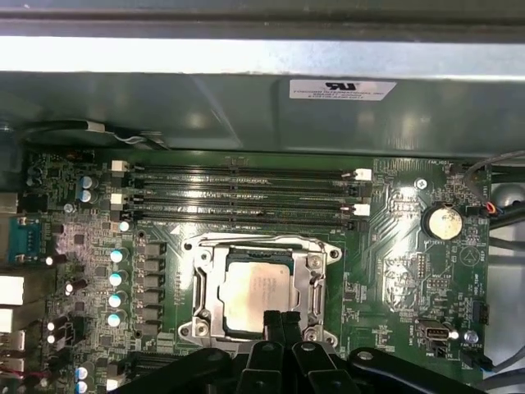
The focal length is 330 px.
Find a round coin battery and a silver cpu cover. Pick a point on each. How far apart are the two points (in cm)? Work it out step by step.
Round coin battery: at (444, 221), depth ≈ 19.8 cm
Silver cpu cover: at (312, 283), depth ≈ 20.2 cm
Offset across the image ≈ 8.9 cm
Depth offset = 20.2 − 19.8 = 0.4 cm
Straight-line distance = √(offset across the image² + depth offset²) = √(8.9² + 0.4²) = 8.9 cm
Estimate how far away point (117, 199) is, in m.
0.196
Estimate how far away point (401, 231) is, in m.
0.205
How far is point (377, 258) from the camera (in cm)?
20.5
